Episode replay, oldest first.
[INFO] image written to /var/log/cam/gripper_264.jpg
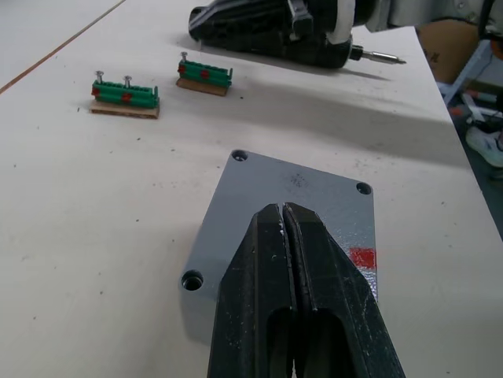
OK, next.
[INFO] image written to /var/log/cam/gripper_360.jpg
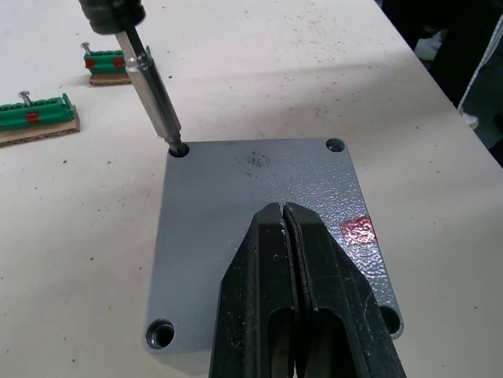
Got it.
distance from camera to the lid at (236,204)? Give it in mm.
About 106 mm

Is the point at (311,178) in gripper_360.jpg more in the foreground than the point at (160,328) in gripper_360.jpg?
No

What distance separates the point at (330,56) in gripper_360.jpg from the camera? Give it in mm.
About 264 mm

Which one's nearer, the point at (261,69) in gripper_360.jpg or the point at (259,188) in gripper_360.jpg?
The point at (259,188) in gripper_360.jpg

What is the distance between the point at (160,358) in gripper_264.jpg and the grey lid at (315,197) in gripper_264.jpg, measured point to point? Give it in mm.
About 100 mm

